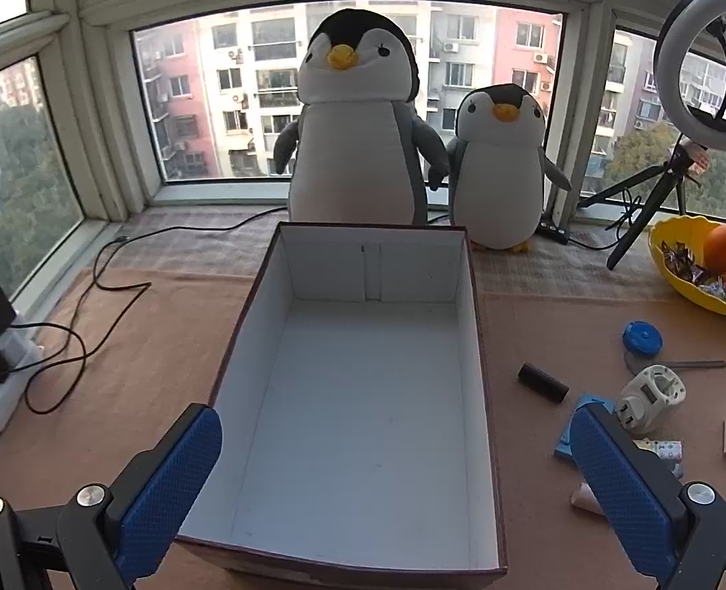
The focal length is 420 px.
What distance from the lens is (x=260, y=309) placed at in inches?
14.08

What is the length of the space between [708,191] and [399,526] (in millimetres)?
752

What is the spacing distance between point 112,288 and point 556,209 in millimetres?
649

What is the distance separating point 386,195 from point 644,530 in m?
0.456

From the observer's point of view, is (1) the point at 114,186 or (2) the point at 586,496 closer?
(2) the point at 586,496

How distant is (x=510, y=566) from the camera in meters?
0.250

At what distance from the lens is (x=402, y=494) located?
11.95 inches

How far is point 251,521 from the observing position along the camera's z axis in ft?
0.943

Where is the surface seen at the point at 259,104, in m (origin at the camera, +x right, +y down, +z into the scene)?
(-0.166, -0.293, 0.583)

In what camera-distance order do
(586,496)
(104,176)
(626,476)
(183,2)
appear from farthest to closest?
(104,176)
(183,2)
(586,496)
(626,476)

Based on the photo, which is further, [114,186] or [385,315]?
[114,186]

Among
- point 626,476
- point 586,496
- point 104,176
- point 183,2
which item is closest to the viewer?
point 626,476

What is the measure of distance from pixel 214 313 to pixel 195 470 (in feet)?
1.294

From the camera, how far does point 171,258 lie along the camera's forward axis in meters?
0.549

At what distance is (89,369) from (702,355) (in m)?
0.726

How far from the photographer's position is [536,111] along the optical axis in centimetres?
41.9

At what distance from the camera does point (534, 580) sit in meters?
0.238

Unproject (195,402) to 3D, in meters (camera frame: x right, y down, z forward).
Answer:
(-0.165, 0.105, 0.376)

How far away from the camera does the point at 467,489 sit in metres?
0.300

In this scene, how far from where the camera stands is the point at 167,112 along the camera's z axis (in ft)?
1.946

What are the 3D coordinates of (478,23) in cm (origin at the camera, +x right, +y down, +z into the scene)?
(14.5, -36.0, 44.7)

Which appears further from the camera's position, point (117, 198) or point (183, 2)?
point (117, 198)

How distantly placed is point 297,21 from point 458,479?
23.07 inches
